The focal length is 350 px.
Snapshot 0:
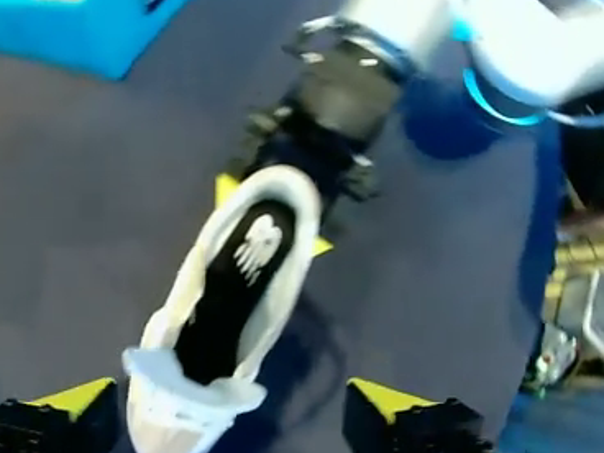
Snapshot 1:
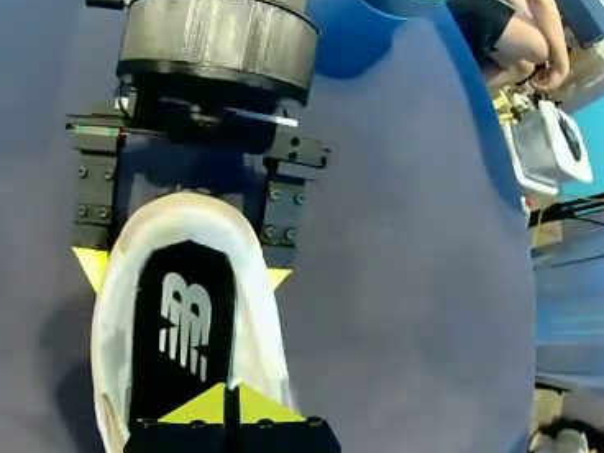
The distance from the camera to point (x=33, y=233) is 18.4 centimetres.
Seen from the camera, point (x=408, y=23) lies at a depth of 38.4 centimetres.
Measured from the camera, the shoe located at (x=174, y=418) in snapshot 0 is 22.4 centimetres away.
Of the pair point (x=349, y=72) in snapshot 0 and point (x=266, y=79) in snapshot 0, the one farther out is point (x=266, y=79) in snapshot 0.
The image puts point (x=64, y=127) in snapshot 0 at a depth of 33.6 centimetres.
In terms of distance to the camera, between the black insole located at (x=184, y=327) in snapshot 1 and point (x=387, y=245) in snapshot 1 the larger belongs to point (x=387, y=245) in snapshot 1.
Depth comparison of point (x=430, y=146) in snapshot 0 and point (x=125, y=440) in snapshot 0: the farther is point (x=430, y=146) in snapshot 0.
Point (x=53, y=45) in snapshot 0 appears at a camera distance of 30.3 centimetres.
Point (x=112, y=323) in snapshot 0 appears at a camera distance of 30.2 centimetres.
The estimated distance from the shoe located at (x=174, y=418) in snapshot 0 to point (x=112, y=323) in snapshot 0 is 13.3 centimetres.
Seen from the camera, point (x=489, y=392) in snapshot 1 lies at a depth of 30.1 centimetres.
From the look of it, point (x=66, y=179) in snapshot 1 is 20.1 centimetres from the camera.
